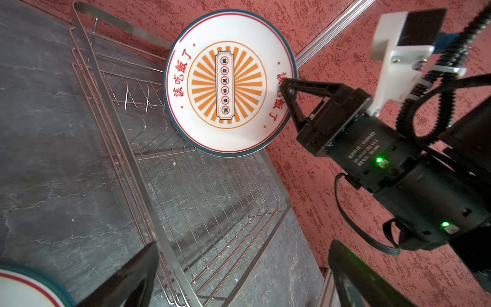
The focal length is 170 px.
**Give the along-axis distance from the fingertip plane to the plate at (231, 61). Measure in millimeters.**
about 205mm

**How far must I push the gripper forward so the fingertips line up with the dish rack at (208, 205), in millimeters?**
about 225mm

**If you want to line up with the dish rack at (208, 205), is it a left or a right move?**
left

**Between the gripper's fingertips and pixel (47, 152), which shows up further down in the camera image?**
the gripper's fingertips

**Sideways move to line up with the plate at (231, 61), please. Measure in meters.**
left: 0.014m

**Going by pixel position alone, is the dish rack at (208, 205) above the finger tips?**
yes

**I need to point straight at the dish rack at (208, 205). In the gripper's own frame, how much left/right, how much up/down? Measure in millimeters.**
left: 71mm, down: 174mm

